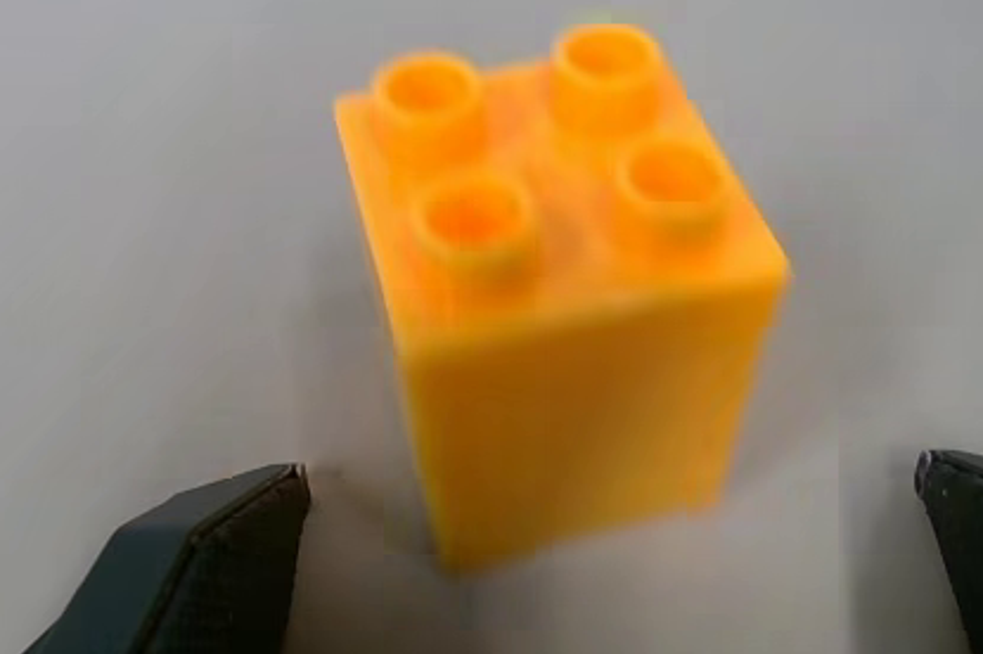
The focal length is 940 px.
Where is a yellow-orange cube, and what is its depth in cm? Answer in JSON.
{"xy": [560, 285], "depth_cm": 7.8}
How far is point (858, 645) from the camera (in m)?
0.100
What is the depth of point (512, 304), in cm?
7.6
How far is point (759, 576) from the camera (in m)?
0.104
